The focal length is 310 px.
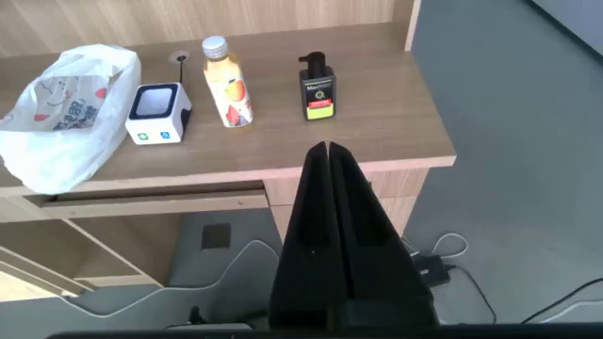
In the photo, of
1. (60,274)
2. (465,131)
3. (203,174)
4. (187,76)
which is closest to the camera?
(203,174)

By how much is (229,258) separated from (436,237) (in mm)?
865

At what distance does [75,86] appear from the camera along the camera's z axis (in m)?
0.674

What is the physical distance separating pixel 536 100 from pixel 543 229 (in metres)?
0.826

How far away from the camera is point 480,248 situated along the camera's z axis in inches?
50.70

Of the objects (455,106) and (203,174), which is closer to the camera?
(203,174)

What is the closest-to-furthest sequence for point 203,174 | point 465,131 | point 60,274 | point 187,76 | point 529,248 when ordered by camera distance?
point 203,174 → point 187,76 → point 60,274 → point 529,248 → point 465,131

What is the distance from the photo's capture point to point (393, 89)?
2.206ft

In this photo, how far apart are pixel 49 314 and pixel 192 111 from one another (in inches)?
38.53

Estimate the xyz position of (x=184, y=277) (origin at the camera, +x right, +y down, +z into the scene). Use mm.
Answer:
(-427, 398, 1121)

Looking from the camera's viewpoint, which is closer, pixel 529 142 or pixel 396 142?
pixel 396 142

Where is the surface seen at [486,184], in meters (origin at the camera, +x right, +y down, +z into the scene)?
(0.878, 0.075, 1.458)

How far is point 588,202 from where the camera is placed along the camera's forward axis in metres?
1.377

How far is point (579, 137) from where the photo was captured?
5.197 feet

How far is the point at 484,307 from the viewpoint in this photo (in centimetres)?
115.2

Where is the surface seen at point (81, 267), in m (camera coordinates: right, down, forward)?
(-0.750, 0.340, 1.042)

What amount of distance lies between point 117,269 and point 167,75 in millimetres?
702

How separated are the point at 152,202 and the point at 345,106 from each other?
459mm

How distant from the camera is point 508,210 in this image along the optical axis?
1.381 m

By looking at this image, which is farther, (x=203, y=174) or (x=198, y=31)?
(x=198, y=31)

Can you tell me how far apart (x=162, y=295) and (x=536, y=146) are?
1.845 m

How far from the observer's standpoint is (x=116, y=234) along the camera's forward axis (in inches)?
35.39

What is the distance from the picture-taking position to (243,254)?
1.158 metres
